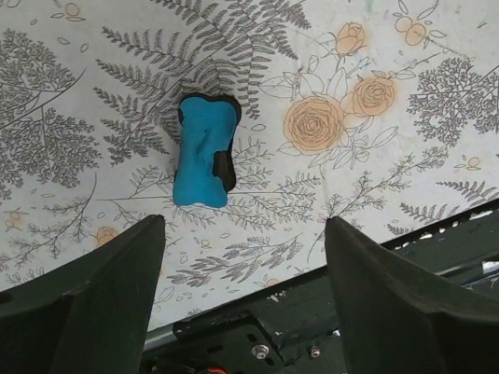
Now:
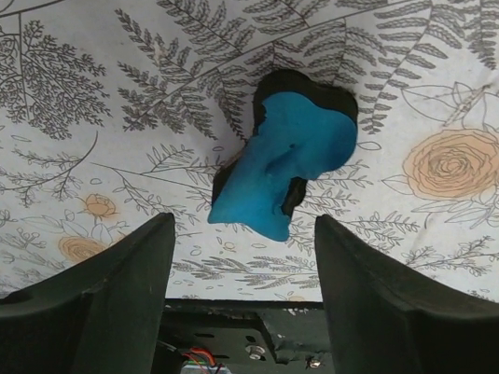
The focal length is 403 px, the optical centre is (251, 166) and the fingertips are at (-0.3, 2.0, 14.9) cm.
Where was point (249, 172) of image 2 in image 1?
[187, 155]
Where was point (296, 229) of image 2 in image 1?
[243, 210]
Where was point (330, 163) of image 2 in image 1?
[229, 134]
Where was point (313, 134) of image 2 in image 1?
[214, 119]
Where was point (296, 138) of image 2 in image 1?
[205, 125]
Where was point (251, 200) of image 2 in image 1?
[196, 178]
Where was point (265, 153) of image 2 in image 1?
[192, 139]
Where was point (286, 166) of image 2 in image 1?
[207, 144]
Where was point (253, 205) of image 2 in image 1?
[198, 184]
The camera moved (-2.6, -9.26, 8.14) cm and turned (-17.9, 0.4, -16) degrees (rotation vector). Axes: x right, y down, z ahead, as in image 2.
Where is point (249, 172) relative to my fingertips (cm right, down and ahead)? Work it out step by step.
Same point in image 1: (187, 155)
Lens distortion: small
Corrected for the turn = (187, 155) rotated by (17.9, -0.4, 16) degrees = (204, 6)
Parallax in y = 6 - 172 = -166 px
Pixels from centre = 6 - 166 = -160 px
Depth = (focal length * move down - pixels from centre * move ahead) / parallax = (403 * (-9.26) - (-160) * 8.14) / (-166) = (-3731.78 - (-1302.4)) / (-166) = -2429.38 / (-166) = 14.6 cm
Right of the camera = (x - centre x) * depth / focal length = (249 - 251) * 14.6 / 403 = -0.1 cm
Down from the camera = (y - centre y) * depth / focal length = (172 - 166) * 14.6 / 403 = 0.2 cm
Offset = (right, down, depth) - fingertips = (-0.1, 0.2, 14.6) - (-0.3, 2.0, 14.9) = (0.2, -1.8, -0.3) cm
Is that point where the fingertips would close? maybe
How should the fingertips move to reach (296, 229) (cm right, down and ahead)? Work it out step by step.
Same point in image 1: (243, 210)
Lens distortion: small
Corrected for the turn = (243, 210) rotated by (17.9, -0.4, 16) degrees = (246, 80)
Parallax in y = 80 - 229 = -149 px
Pixels from centre = 80 - 166 = -86 px
Depth = (focal length * move down - pixels from centre * move ahead) / parallax = (403 * (-9.26) - (-86) * 8.14) / (-149) = (-3731.78 - (-700.04)) / (-149) = -3031.74 / (-149) = 20.3 cm
Right of the camera = (x - centre x) * depth / focal length = (296 - 251) * 20.3 / 403 = 2.3 cm
Down from the camera = (y - centre y) * depth / focal length = (229 - 166) * 20.3 / 403 = 3.2 cm
Offset = (right, down, depth) - fingertips = (2.3, 3.2, 20.3) - (-0.3, 2.0, 14.9) = (2.6, 1.2, 5.4) cm
Is that point where the fingertips would close? no
